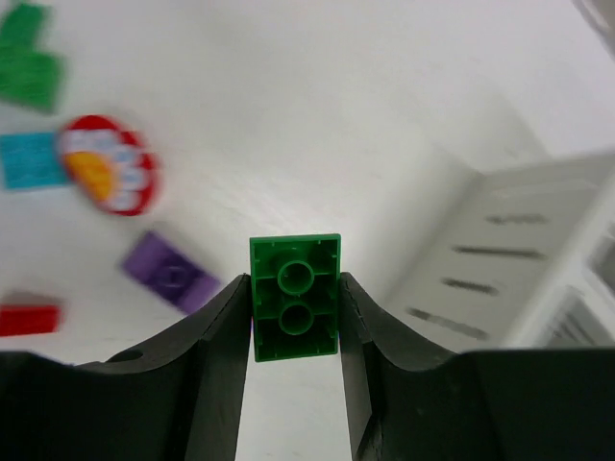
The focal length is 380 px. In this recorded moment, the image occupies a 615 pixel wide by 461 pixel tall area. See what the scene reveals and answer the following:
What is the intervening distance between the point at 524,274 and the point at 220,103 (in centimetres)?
23.1

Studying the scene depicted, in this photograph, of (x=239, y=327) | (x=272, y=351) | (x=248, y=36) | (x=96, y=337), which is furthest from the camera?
(x=248, y=36)

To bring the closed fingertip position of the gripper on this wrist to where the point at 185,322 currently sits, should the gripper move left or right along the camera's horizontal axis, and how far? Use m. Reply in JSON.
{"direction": "left", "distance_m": 0.026}

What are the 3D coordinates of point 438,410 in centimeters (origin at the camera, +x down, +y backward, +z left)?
(2.0, -4.3, -1.5)

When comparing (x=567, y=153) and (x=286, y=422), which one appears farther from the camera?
(x=567, y=153)

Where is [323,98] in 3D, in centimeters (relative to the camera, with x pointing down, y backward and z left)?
(-10.6, -29.9, -1.1)

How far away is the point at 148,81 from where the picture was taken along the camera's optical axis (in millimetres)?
256

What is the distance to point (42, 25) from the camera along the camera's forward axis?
0.234 metres

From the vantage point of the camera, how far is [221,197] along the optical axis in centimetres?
27.4

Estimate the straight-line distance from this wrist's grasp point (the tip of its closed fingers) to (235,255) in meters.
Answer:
0.137

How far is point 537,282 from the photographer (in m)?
0.214

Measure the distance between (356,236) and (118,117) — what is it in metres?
0.193

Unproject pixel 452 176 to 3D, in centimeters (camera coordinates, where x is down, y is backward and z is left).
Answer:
(-5.1, -34.2, -12.9)

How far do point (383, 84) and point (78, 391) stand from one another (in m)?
0.322

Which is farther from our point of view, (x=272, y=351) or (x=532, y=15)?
(x=532, y=15)

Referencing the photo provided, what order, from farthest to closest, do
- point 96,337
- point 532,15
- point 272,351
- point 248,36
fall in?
point 532,15
point 248,36
point 96,337
point 272,351

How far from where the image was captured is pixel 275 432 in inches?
11.41

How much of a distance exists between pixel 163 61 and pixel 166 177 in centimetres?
7.9

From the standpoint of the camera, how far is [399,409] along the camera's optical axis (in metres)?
0.052

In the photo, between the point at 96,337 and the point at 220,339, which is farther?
the point at 96,337

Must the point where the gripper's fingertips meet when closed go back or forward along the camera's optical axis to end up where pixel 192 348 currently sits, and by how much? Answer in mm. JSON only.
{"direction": "back", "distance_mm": 71}

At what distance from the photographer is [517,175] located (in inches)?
12.14

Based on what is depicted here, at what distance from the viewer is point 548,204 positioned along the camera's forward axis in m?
0.256

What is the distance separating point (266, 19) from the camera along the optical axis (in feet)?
0.926

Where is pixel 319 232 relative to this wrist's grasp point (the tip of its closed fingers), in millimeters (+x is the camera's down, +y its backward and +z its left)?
(-19, -150, -13)

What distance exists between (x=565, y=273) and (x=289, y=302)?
0.560 ft

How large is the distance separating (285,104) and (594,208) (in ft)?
0.706
